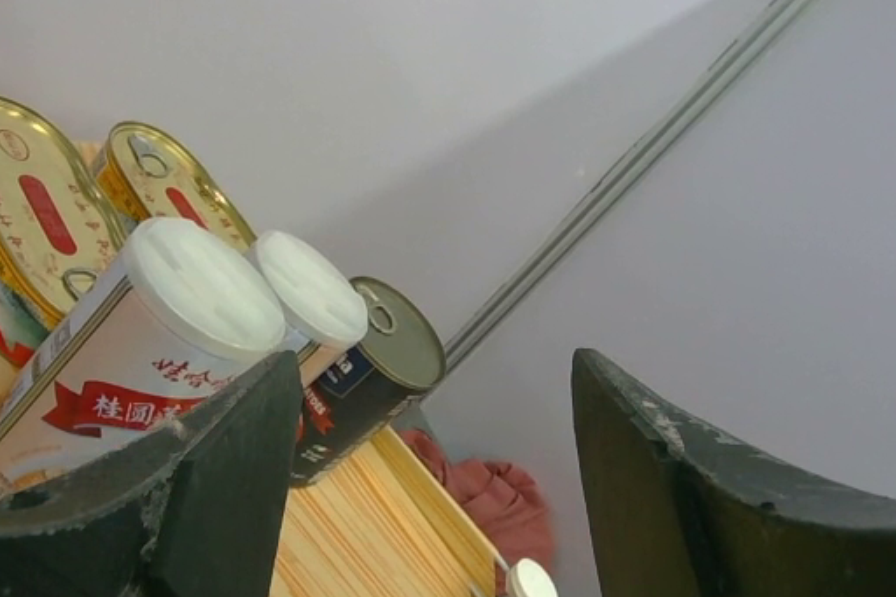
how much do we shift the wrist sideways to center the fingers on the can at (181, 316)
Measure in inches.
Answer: left 3.3
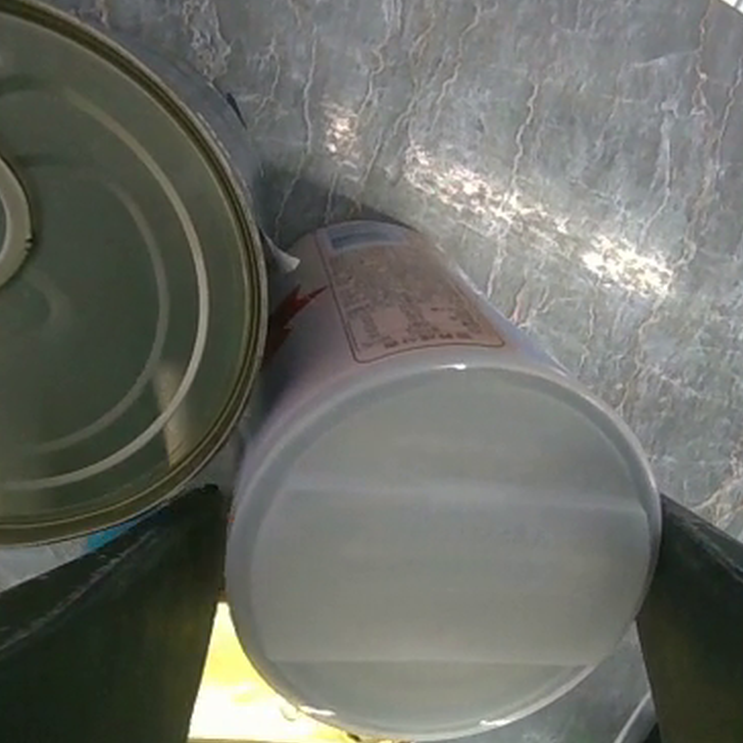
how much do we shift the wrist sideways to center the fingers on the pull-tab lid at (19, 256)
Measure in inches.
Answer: left 2.0
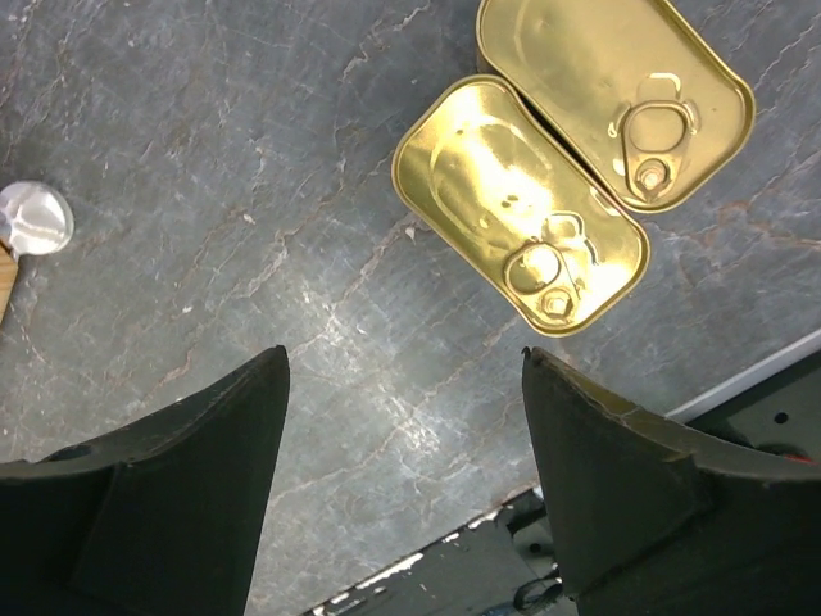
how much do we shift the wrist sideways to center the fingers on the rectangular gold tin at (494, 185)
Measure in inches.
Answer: right 1.3
